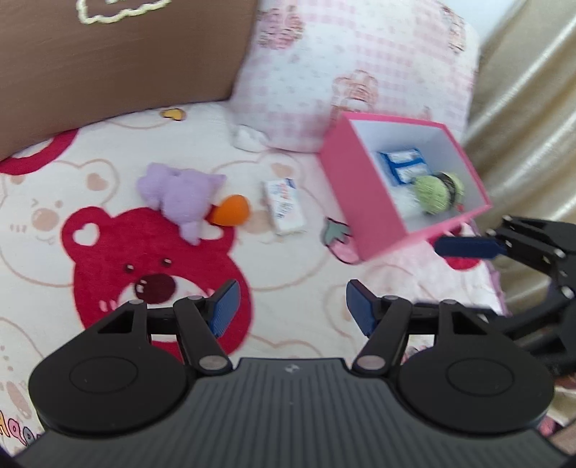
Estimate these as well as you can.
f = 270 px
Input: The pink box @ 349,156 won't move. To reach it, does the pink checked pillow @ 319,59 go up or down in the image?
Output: down
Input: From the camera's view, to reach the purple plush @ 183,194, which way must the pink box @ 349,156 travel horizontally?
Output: left
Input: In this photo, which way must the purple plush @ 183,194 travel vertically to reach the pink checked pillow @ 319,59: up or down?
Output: up
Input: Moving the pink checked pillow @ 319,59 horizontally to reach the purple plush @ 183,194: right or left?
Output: left
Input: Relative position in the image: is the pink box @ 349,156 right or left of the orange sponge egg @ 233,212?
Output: right
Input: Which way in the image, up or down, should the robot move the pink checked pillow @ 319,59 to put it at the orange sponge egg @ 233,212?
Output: down
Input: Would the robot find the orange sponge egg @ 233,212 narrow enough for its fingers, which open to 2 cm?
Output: no
